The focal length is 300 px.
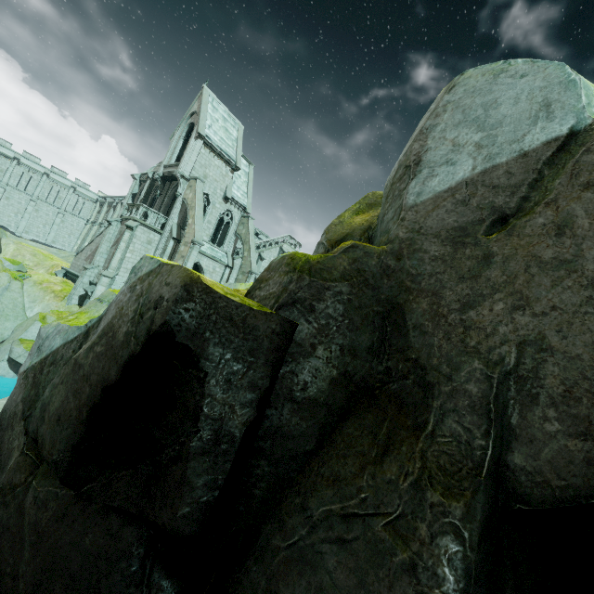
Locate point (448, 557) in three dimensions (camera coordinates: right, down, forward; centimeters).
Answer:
(101, 173, 197)

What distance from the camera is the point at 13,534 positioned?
10.5 ft

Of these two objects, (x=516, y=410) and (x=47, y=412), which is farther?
(x=47, y=412)

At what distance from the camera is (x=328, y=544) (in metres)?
2.40

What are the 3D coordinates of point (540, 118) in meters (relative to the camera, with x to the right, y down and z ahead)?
(2.39, -1.75, 2.91)

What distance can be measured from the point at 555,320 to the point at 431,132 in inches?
100

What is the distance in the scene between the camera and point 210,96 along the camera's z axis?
29.5m

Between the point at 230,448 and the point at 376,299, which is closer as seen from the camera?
the point at 230,448

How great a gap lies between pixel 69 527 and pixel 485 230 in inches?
190

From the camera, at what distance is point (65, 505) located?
2832mm

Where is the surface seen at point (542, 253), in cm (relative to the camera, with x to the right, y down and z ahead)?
(199, -35, 240)

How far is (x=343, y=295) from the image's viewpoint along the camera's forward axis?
304 centimetres

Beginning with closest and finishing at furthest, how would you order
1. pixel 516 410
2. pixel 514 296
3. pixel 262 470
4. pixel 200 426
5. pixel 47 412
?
pixel 516 410
pixel 514 296
pixel 200 426
pixel 262 470
pixel 47 412

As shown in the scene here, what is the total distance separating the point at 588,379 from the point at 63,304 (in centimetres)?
3122

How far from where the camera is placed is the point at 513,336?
90.1 inches

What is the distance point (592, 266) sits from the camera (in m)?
2.21

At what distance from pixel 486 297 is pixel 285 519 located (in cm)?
262

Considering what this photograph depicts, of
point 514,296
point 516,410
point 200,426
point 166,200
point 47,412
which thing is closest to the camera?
point 516,410

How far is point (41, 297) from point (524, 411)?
1241 inches

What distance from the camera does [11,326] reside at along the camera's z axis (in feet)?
70.6

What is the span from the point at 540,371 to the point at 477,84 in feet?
10.6

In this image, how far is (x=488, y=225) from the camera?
2.82 meters

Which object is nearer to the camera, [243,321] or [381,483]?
[381,483]
